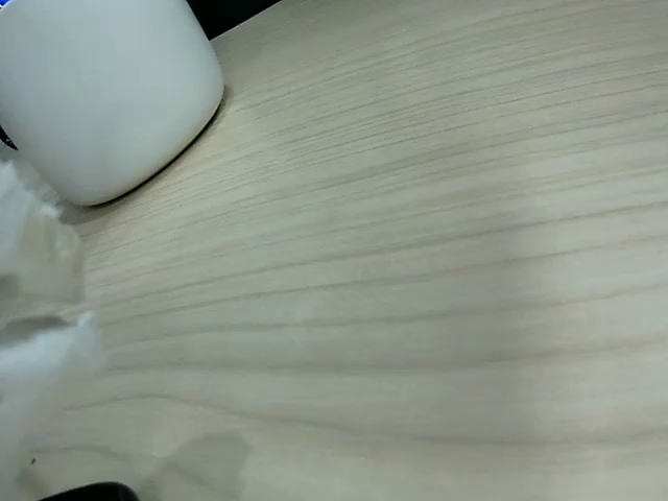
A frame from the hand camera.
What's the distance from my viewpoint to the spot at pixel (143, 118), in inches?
7.1 in
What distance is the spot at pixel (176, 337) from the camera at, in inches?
5.0 in
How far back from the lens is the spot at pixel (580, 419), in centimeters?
7.2 cm
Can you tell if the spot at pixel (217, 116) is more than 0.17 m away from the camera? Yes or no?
yes
